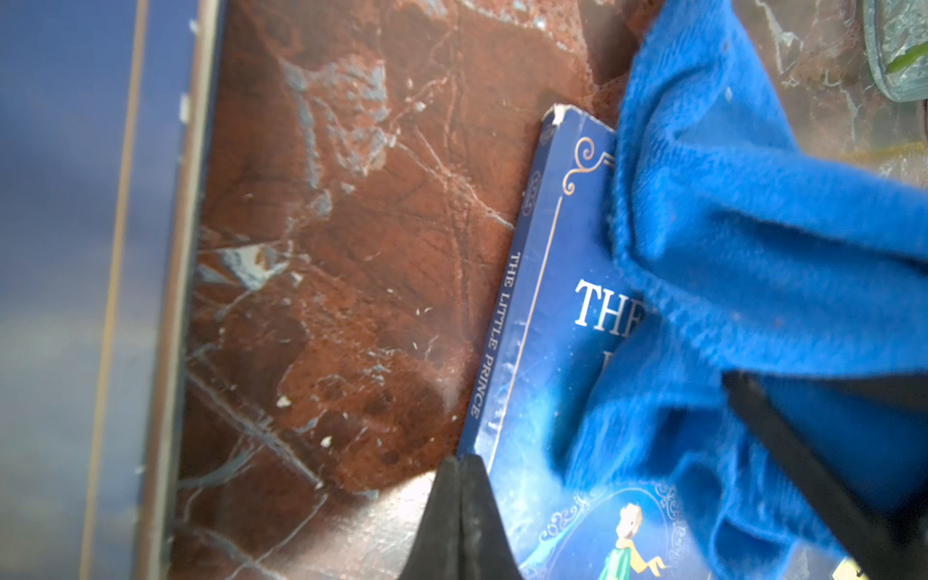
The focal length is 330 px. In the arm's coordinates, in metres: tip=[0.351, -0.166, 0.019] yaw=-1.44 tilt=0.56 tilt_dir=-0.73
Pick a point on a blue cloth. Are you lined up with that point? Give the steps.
Blue cloth: pixel (771, 248)
Where the gripper would land: (449, 452)
Offset right in the image ≈ 0.093 m
Offset up in the image ≈ 0.060 m
Image right, in the arm's axes = (cos(yaw), sin(yaw)) = (cos(-1.44), sin(-1.44)) = (0.130, -0.991)
Image up, in the arm's axes = (-sin(yaw), cos(yaw)) = (0.991, 0.130)
Move = offset right · image right + offset up · image up = 0.093 · (0.130, -0.991) + 0.060 · (0.991, 0.130) = (0.072, -0.084) m
Goal = tip + move = (0.351, -0.166) + (0.072, -0.084) = (0.423, -0.250) m
Length of the move = √(0.072² + (-0.084)²) = 0.111 m
Lined up (within 0.02 m)? 0.111 ≥ 0.02, so no
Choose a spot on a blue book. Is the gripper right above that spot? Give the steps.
Blue book: pixel (568, 309)
Where the gripper would land: (449, 452)
Offset right in the image ≈ 0.038 m
Offset up in the image ≈ 0.042 m
Image right, in the arm's axes = (cos(yaw), sin(yaw)) = (cos(-1.44), sin(-1.44)) = (0.130, -0.991)
Image up, in the arm's axes = (-sin(yaw), cos(yaw)) = (0.991, 0.130)
Move = offset right · image right + offset up · image up = 0.038 · (0.130, -0.991) + 0.042 · (0.991, 0.130) = (0.047, -0.032) m
Goal = tip + move = (0.351, -0.166) + (0.047, -0.032) = (0.398, -0.198) m
Length of the move = √(0.047² + (-0.032)²) = 0.057 m
Lined up (within 0.02 m)? 0.057 ≥ 0.02, so no
